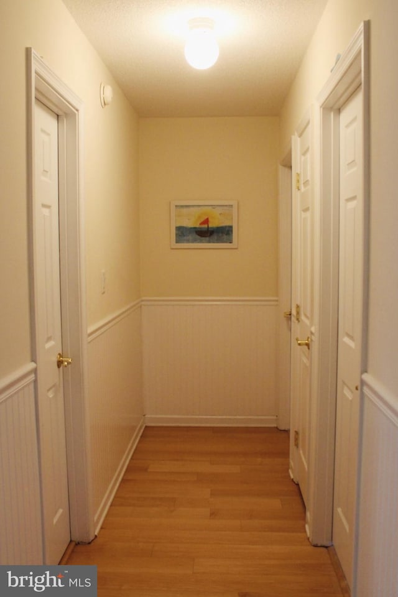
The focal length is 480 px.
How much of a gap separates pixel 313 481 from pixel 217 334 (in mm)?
1800

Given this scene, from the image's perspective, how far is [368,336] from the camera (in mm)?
1588

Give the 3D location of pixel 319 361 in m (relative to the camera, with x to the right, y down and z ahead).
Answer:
(0.57, 0.30, 2.30)

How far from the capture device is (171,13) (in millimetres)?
2225

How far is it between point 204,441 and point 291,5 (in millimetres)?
2917

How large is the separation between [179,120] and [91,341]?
2.22 m

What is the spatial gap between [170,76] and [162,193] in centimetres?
110

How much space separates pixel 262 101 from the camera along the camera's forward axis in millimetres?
3533

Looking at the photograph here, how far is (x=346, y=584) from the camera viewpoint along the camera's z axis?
2.07 metres

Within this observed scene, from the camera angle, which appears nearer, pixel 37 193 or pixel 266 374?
pixel 37 193

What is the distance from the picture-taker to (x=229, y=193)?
395 centimetres

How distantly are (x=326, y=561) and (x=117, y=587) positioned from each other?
97 centimetres

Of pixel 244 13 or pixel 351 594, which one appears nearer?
pixel 351 594

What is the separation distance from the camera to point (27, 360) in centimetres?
171

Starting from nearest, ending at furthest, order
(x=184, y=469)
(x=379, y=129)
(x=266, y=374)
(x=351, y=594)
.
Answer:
(x=379, y=129) → (x=351, y=594) → (x=184, y=469) → (x=266, y=374)

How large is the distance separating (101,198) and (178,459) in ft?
6.21

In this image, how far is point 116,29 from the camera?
2363mm

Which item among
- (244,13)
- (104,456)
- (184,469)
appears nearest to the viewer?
(244,13)

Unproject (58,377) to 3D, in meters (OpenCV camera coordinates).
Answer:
(-0.66, 0.37, 2.28)

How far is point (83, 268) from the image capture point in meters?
2.36

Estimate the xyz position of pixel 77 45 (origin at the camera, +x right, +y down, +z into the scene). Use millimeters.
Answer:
(-573, -1191, 2283)

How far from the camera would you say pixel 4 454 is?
5.02ft

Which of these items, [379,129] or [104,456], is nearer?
[379,129]
